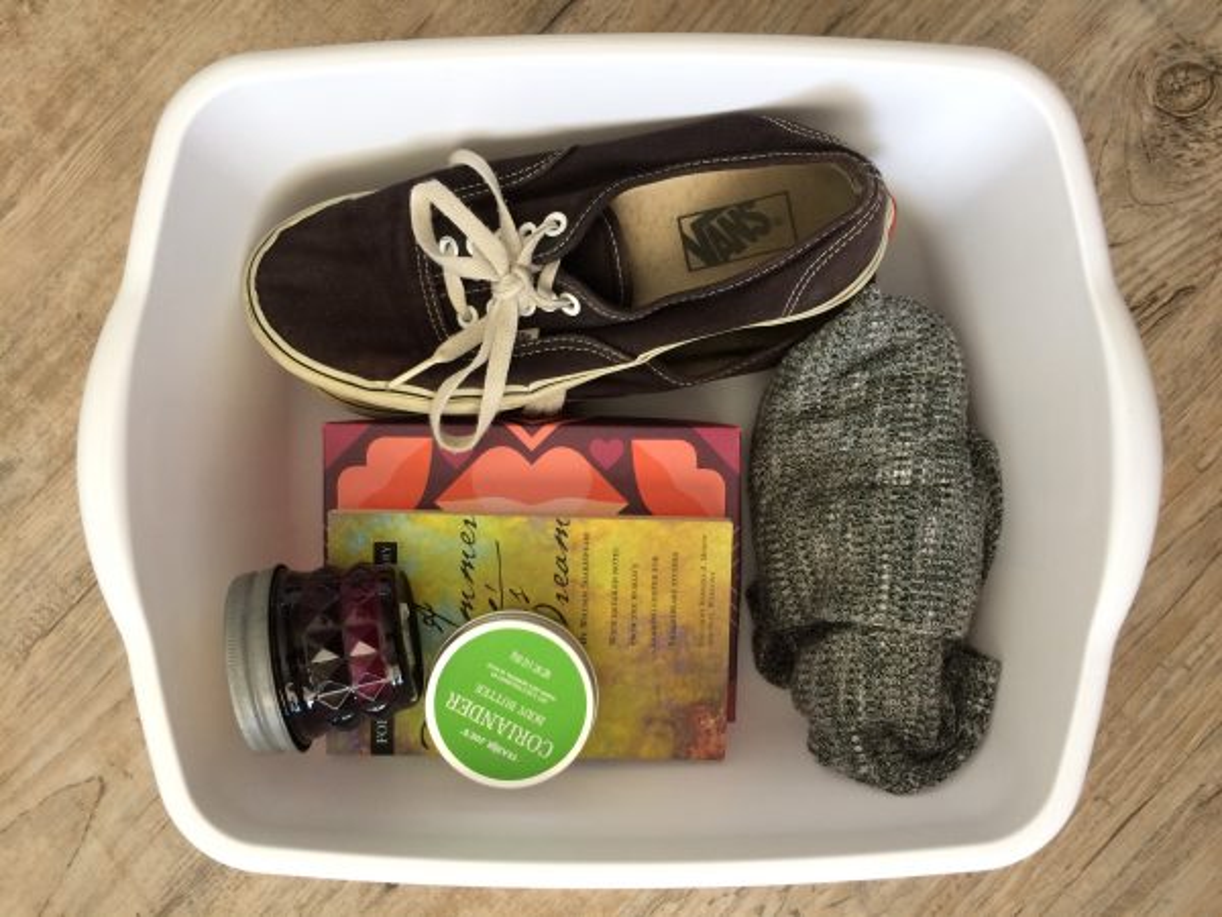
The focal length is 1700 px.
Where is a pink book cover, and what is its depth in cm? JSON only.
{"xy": [546, 475], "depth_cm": 73.9}
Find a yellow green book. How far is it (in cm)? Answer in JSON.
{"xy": [583, 591], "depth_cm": 72.4}
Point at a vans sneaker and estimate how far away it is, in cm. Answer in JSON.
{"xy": [569, 267], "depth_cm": 73.8}
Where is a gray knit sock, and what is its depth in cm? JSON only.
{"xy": [876, 545], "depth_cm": 71.5}
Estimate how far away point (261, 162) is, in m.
0.73
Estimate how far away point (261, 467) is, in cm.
76.9
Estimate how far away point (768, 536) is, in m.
0.75
